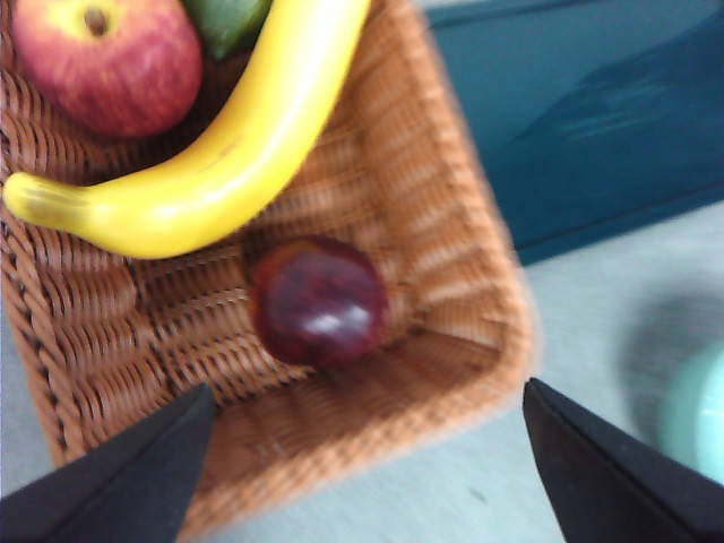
Turn this photo 90° to the right: does the red apple located at 108,58 end up below or above the yellow banana located at 227,148?
Answer: above
From the camera's view, which side of the glossy round plum located at 318,301 should you push, left or right, to slide it toward the red apple located at 108,58?
Answer: right
Nudging the yellow banana located at 227,148 sideways with fingers on its left side in the camera's view: toward the gripper or away from the gripper?
Answer: toward the gripper
